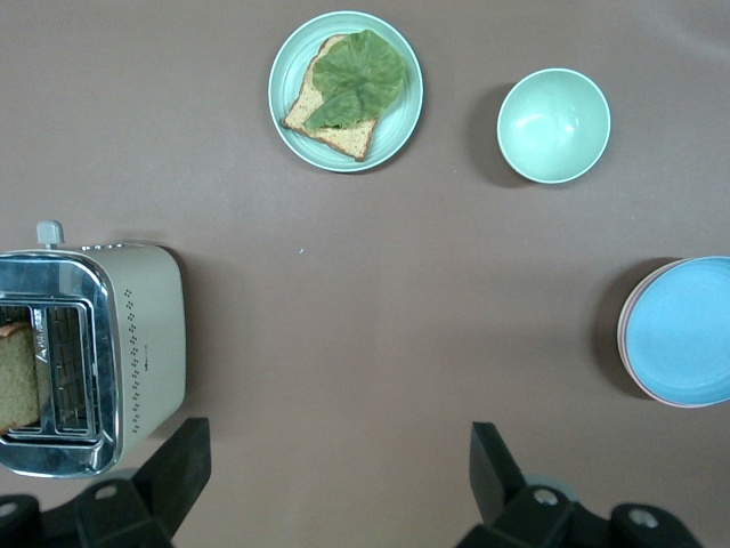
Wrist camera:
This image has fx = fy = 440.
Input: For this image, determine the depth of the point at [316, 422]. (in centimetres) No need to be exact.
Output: I'd estimate 64 centimetres.
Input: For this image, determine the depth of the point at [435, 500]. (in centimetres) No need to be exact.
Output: I'd estimate 65 centimetres.
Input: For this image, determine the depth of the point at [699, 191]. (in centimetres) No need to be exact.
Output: I'd estimate 58 centimetres.
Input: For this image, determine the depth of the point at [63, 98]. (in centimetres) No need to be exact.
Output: I'd estimate 60 centimetres.
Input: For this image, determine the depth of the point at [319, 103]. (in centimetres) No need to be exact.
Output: I'd estimate 57 centimetres.
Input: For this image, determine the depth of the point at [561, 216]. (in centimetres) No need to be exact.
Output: I'd estimate 59 centimetres.
